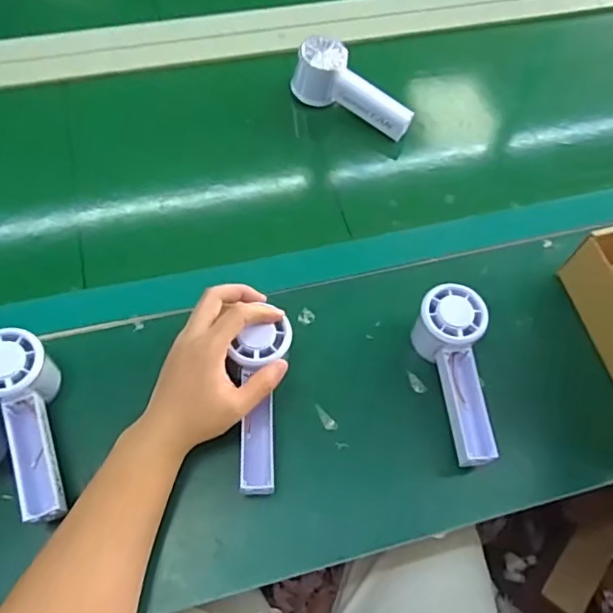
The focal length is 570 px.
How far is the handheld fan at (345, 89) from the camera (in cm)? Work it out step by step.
Edge pixels: (295, 65), (414, 114)
Real size ≈ 14.9 cm
Size in pixels = √((414 - 295)² + (114 - 65)²) = 129 px
Depth = focal length · real size / size in pixels = 570 · 14.9 / 129 = 65.8 cm
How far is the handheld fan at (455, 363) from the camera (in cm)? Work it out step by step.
Edge pixels: (449, 283), (461, 467)
Real size ≈ 16.6 cm
Size in pixels = √((461 - 449)² + (467 - 283)²) = 184 px
Depth = focal length · real size / size in pixels = 570 · 16.6 / 184 = 51.4 cm
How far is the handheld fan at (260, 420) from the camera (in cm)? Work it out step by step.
Edge pixels: (262, 323), (242, 493)
Real size ≈ 14.1 cm
Size in pixels = √((262 - 242)² + (493 - 323)²) = 171 px
Depth = focal length · real size / size in pixels = 570 · 14.1 / 171 = 47.0 cm
